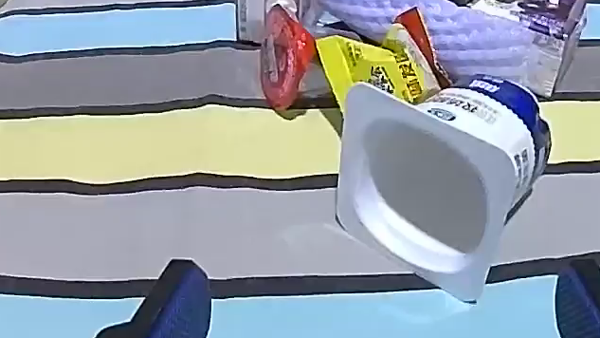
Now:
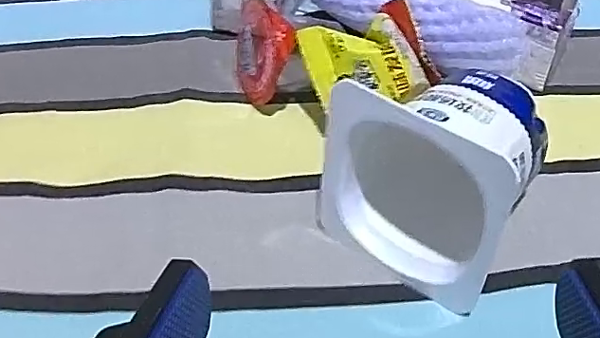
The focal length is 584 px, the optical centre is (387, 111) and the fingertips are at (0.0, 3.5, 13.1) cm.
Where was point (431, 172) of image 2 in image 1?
[439, 169]
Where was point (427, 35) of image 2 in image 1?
[439, 44]
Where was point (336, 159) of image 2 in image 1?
[352, 158]
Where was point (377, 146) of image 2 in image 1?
[390, 145]
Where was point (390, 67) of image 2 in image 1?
[404, 74]
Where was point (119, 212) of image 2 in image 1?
[149, 207]
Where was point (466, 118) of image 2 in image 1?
[472, 117]
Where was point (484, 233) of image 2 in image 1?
[488, 225]
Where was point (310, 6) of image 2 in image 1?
[329, 17]
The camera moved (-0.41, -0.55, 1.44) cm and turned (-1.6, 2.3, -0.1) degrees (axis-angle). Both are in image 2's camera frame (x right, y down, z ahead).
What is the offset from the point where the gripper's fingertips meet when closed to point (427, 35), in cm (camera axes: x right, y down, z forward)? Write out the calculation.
Match in image 1: (439, 44)
Lens distortion: small
Without the rotation = (439, 44) rotated by (1.6, -2.3, 0.1) degrees = (416, 28)
Disparity in x = 416 - 427 = -11 px
Pixels from centre = 416 - 387 = 29 px
Depth = (focal length * move right - pixels from centre * move ahead) / disparity = (584 * (-0.41) - 29 * 1.44) / (-11) = (-239.44 - 41.76) / (-11) = -281.2 / (-11) = 25.6 cm
Right of the camera = (x - centre x) * depth / focal length = (427 - 387) * 25.6 / 584 = 1.8 cm
Down from the camera = (y - centre y) * depth / focal length = (35 - 111) * 25.6 / 584 = -3.3 cm
Offset = (right, down, depth) - fingertips = (1.8, -3.3, 25.6) - (0.0, 3.5, 13.1) = (1.8, -6.8, 12.5) cm
Between the fingers? no
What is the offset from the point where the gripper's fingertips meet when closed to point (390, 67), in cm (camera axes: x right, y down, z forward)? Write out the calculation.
Match in image 1: (404, 74)
Lens distortion: small
Without the rotation = (404, 74) rotated by (1.6, -2.3, 0.1) degrees = (381, 58)
Disparity in x = 381 - 390 = -9 px, too small to triangulate
Depth: about 23.3 cm
Right of the camera = (x - centre x) * depth / focal length = (390 - 387) * 23.3 / 584 = 0.1 cm
Down from the camera = (y - centre y) * depth / focal length = (67 - 111) * 23.3 / 584 = -1.8 cm
Offset = (right, down, depth) - fingertips = (0.1, -1.8, 23.3) - (0.0, 3.5, 13.1) = (0.1, -5.3, 10.2) cm
Between the fingers? no
